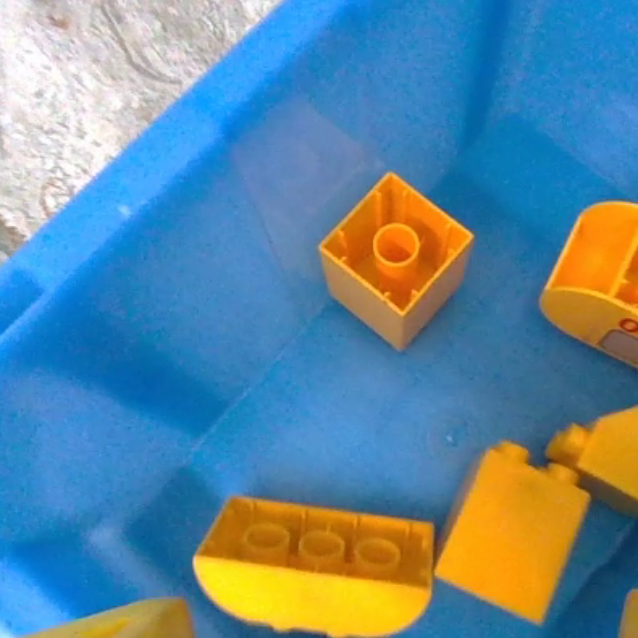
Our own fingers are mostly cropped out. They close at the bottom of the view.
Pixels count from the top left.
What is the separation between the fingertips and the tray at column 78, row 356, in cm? 8.6
